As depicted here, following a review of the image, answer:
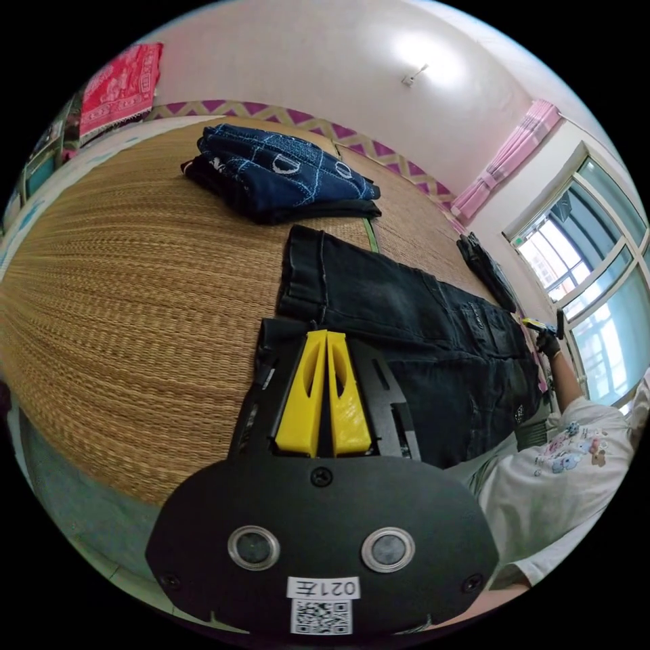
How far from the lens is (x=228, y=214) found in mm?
260

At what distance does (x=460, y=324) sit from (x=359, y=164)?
124.6 cm

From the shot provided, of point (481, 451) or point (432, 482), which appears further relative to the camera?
point (481, 451)

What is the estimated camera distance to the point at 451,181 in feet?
5.34

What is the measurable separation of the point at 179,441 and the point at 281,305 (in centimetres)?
16.9

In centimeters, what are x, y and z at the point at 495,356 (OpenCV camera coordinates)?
(49.8, 7.9, 43.7)

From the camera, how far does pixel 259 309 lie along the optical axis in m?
0.21

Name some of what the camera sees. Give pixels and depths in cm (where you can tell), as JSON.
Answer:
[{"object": "straw mat", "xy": [136, 285]}, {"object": "black jeans", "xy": [419, 324], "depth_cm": 31.6}]

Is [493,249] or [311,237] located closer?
[311,237]

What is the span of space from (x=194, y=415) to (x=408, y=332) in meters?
0.30

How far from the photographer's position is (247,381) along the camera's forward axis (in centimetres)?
16.6

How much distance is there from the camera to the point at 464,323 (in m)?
0.42

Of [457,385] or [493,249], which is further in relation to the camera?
[493,249]

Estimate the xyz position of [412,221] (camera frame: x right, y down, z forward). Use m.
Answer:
(0.354, -0.459, 0.689)

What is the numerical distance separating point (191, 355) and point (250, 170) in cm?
27.5

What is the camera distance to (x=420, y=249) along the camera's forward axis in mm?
544

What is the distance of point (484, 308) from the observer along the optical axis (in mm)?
562

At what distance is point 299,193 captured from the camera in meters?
0.27
